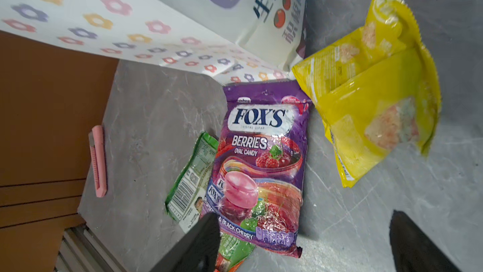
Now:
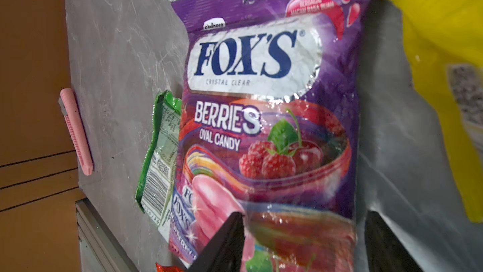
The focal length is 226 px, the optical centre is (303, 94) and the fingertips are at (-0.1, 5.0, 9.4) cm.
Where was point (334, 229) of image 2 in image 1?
[292, 192]
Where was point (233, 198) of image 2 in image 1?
[250, 178]
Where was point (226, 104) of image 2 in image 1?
[251, 136]
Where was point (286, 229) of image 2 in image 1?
[273, 190]
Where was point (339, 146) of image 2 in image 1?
[297, 157]
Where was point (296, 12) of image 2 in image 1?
[285, 102]
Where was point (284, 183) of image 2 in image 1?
[274, 170]
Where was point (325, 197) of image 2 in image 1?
[290, 177]
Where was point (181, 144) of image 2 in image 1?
[219, 158]
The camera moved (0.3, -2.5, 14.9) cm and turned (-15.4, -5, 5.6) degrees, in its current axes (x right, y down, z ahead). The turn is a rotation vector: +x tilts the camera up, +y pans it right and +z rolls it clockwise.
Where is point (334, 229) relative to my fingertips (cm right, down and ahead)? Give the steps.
Match in image 1: (292, 192)
Lens distortion: small
With the camera's turn undone = (292, 192) rotated by (15.4, 5, -5.6) degrees = (318, 126)
Disparity in y = 126 - 229 = -103 px
Pixels from centre = 126 - 94 = 32 px
Depth = (focal length × move down - pixels from centre × move ahead) / disparity = (226 × (-2.5) - 32 × 14.9) / (-103) = (-565 - 476.8) / (-103) = -1041.8 / (-103) = 10.1 cm
Right of the camera ≈ 1.4 cm
Down from the camera ≈ 5.6 cm
Offset = (right, down, depth) - fingertips = (1.4, 5.6, 10.1) - (-0.1, 5.0, 9.4) = (1.5, 0.6, 0.7) cm
Between the fingers? yes
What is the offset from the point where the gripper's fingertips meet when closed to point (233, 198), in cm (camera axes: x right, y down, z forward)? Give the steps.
Match in image 1: (250, 178)
Lens distortion: small, but non-square pixels can throw off triangulation
Estimated depth ≈ 10.4 cm
Right of the camera ≈ -3.2 cm
Down from the camera ≈ 4.5 cm
Offset = (right, down, depth) - fingertips = (-3.2, 4.5, 10.4) - (-0.1, 5.0, 9.4) = (-3.1, -0.5, 1.0) cm
Between the fingers? maybe
